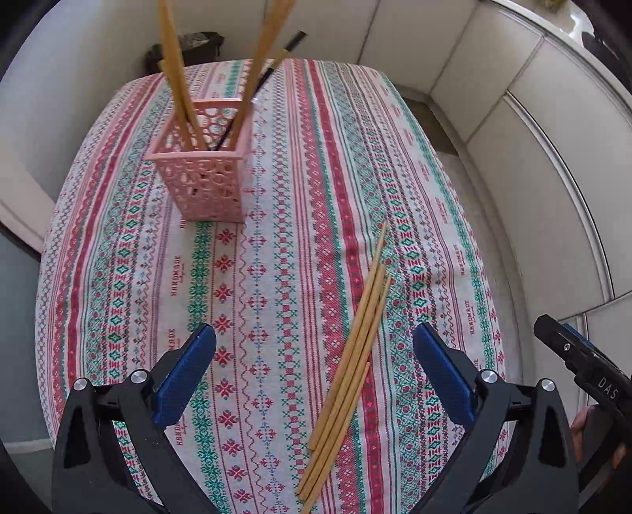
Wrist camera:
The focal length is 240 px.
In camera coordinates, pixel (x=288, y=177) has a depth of 26.5 cm.
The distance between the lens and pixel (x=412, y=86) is 88.1 cm.
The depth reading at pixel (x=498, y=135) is 59.1 cm.
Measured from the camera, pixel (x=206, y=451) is 14.6 cm away.
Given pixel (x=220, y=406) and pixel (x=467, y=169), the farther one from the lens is pixel (x=467, y=169).
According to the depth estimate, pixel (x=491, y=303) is 24.9 cm from the camera.
